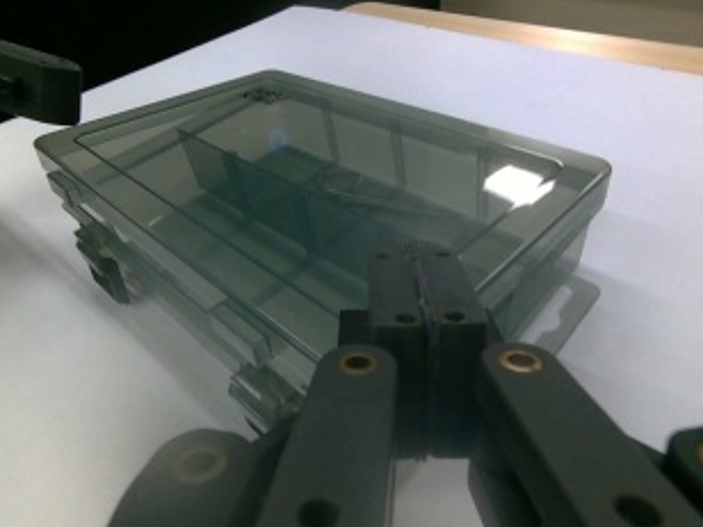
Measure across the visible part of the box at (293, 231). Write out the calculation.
Physical size ≈ 18.6 cm
Edge pixels: (113, 296), (540, 143)
Size in pixels = √((540 - 113)² + (296 - 143)²) = 454 px
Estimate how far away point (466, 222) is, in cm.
22.2
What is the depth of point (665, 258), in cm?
20.0
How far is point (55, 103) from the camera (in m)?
0.20
